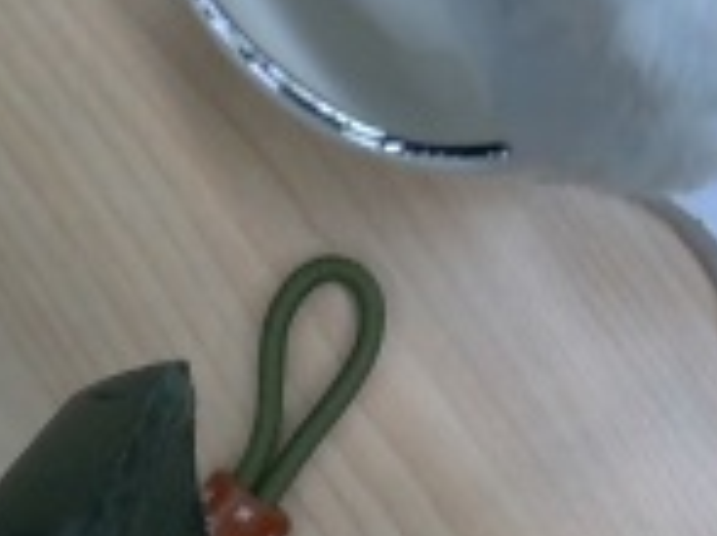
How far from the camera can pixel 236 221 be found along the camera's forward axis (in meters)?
0.279

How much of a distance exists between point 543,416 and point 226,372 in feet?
0.281

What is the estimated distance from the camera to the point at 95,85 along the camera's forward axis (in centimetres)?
27.7

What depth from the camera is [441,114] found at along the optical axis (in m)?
0.216

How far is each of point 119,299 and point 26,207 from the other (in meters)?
0.032

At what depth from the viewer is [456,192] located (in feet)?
0.926

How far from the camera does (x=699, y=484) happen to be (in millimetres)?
286

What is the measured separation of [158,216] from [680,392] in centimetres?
14.7

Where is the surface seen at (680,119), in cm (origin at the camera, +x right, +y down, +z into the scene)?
(4.7, -2.1, 15.5)

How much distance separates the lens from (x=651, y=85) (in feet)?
0.491

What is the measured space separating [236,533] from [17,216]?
98 mm

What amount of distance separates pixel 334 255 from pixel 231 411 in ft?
0.161

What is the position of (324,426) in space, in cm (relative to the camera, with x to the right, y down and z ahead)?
(-0.9, 4.2, 27.8)

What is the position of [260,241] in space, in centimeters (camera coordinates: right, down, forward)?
(-2.5, -0.6, 27.9)

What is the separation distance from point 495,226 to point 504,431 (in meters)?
0.055

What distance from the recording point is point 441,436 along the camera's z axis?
282mm

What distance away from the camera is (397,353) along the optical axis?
0.282 metres

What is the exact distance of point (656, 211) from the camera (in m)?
0.284
